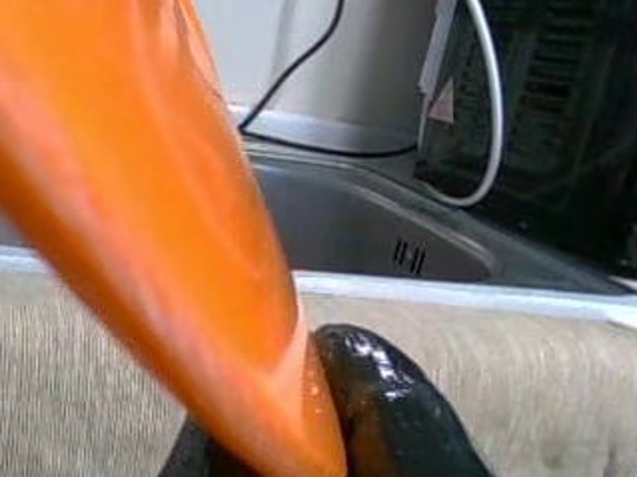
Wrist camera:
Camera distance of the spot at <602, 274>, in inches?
Approximately 22.1in.
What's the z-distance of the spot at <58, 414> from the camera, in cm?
The camera is 26.8cm from the spot at <58, 414>.
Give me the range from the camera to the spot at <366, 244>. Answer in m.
Roughly 0.714m from the viewpoint.
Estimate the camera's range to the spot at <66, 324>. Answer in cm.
27.7cm or so.
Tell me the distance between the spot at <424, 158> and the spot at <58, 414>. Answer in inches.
That's roughly 23.0in.
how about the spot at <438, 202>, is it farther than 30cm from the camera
yes
